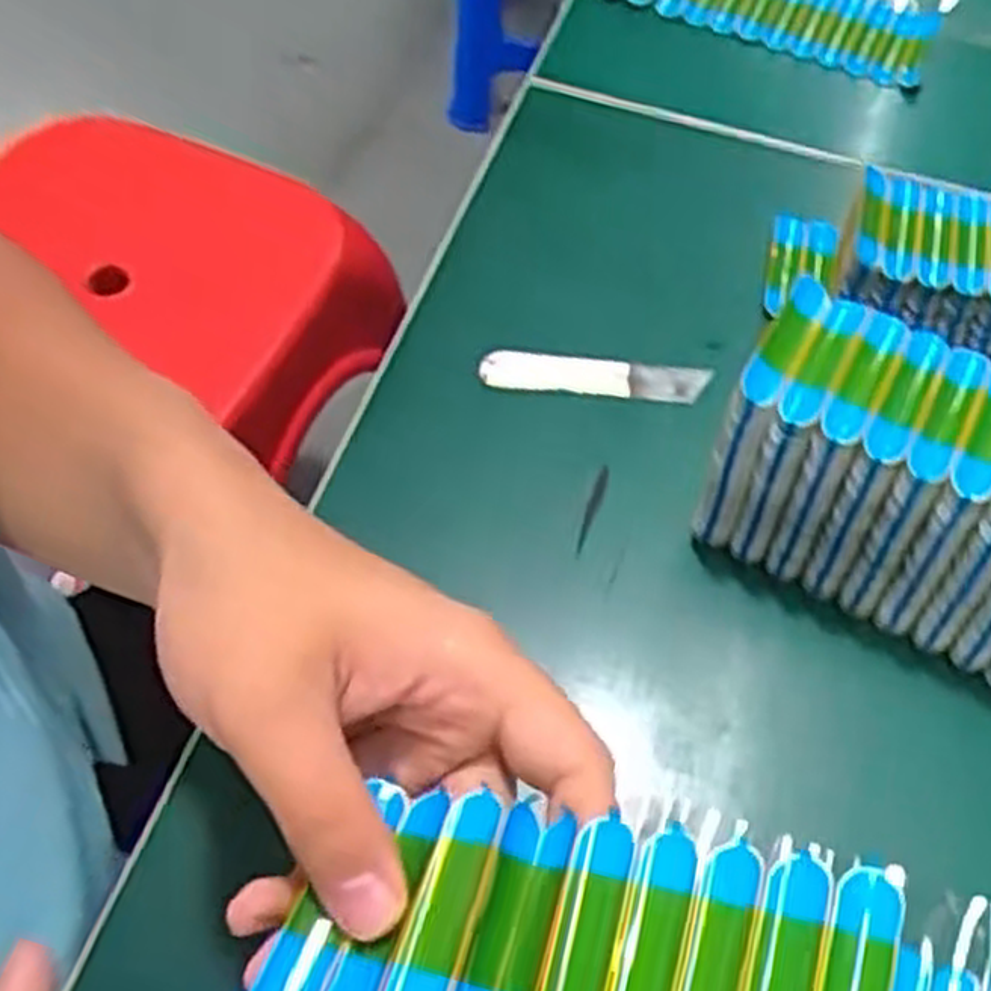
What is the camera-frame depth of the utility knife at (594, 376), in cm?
48.6
